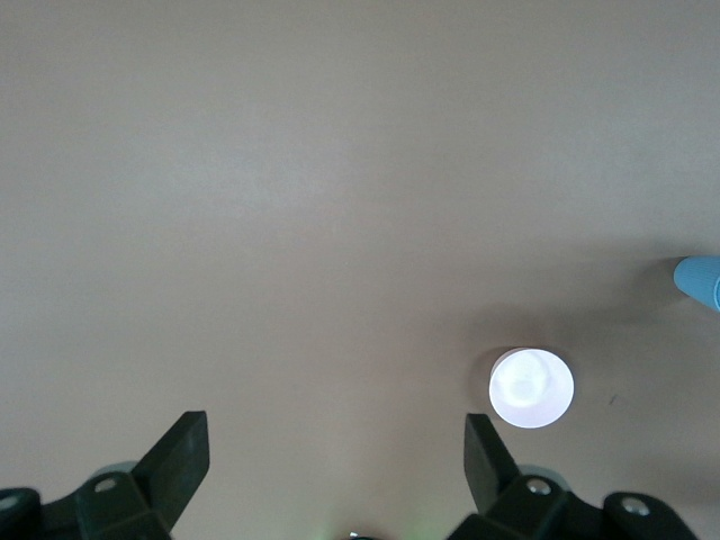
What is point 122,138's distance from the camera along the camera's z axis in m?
0.648

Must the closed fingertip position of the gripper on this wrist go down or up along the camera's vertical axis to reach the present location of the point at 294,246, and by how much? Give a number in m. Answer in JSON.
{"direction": "up", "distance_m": 0.104}

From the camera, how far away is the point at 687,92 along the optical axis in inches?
23.20

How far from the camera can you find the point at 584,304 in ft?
2.102

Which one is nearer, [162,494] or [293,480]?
[162,494]

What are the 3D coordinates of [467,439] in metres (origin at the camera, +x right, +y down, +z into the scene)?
(0.036, 0.056, 0.149)

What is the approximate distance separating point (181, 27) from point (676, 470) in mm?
995

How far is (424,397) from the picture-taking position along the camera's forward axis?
0.679 meters

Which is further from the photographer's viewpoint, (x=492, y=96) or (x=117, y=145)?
(x=117, y=145)

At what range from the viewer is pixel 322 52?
0.611m

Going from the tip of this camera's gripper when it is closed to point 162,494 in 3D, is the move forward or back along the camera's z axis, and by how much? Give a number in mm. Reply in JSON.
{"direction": "back", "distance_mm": 46}

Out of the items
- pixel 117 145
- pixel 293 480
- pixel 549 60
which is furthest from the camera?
pixel 293 480

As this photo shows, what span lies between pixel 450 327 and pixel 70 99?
2.176 ft

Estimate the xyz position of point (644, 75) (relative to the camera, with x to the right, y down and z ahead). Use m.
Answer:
(0.383, -0.271, 0.589)

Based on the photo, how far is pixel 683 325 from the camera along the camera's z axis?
63.6 cm

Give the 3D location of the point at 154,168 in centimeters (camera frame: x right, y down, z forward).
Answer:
(-31.4, -16.0, 65.1)

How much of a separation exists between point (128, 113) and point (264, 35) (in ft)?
0.763

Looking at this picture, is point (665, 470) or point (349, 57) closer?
point (349, 57)

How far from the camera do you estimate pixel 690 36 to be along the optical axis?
0.579 meters

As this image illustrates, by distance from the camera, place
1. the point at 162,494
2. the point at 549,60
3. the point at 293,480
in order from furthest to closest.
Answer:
the point at 293,480
the point at 549,60
the point at 162,494

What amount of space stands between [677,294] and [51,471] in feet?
3.433

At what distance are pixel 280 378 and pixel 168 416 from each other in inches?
8.01

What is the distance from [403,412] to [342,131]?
43.7 centimetres

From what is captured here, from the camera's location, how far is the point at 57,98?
645 millimetres

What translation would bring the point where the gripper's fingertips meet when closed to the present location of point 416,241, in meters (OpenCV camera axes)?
(0.089, -0.112, 0.479)

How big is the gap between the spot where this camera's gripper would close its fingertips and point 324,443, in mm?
578

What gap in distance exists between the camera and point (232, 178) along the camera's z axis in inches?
25.43
